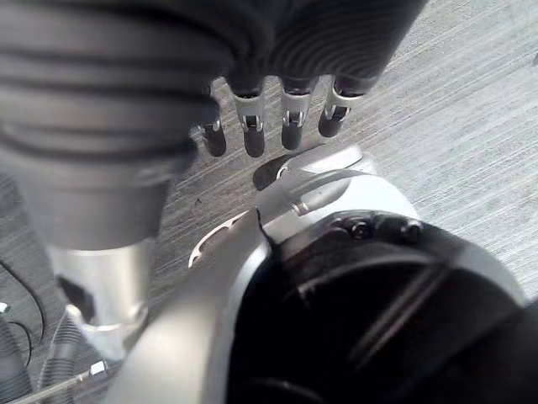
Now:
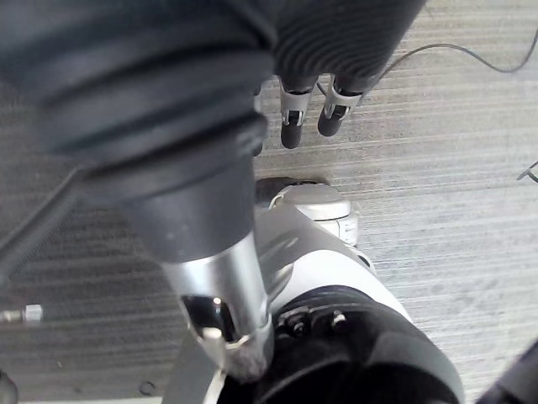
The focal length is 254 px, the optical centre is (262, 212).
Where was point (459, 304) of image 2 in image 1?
[526, 210]
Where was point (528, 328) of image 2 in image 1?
out of view
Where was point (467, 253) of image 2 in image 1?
[513, 153]
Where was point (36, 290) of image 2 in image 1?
hidden
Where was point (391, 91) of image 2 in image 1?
hidden
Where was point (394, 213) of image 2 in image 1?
[411, 145]
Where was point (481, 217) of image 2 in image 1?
[513, 108]
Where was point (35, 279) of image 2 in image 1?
hidden
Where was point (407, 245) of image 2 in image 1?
[439, 172]
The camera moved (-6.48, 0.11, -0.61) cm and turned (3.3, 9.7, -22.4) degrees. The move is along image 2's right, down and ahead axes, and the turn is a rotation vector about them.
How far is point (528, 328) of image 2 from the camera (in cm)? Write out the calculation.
In image 1: out of view, so can't triangulate
Depth by eye ~ 66.9 cm
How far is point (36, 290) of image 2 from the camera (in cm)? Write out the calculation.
In image 1: hidden, so can't triangulate
Depth by eye ~ 61.4 cm
